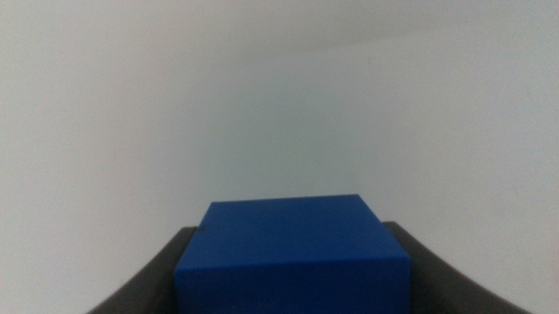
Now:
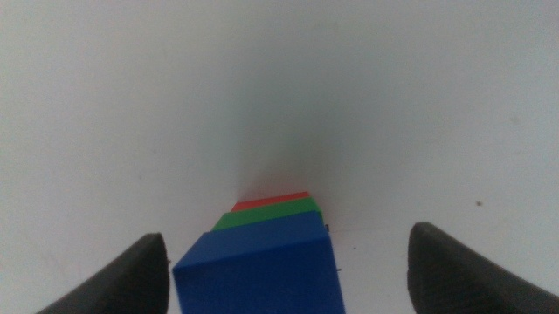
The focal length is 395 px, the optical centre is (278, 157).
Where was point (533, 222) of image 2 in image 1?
out of view
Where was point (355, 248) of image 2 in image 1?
out of view
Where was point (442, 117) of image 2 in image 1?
out of view
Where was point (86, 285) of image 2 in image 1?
on the gripper
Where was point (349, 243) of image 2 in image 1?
out of view
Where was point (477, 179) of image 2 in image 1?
out of view
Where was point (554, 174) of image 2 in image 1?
out of view
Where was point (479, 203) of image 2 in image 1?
out of view
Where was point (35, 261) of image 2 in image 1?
out of view
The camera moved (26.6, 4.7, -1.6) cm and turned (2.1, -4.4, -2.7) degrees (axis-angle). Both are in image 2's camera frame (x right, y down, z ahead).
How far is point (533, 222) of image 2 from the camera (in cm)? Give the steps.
Same point in image 1: out of view, so can't triangulate
Depth ≈ 25.8 cm
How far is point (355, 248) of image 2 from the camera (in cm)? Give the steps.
Same point in image 1: out of view, so can't triangulate
Depth ≈ 25.7 cm
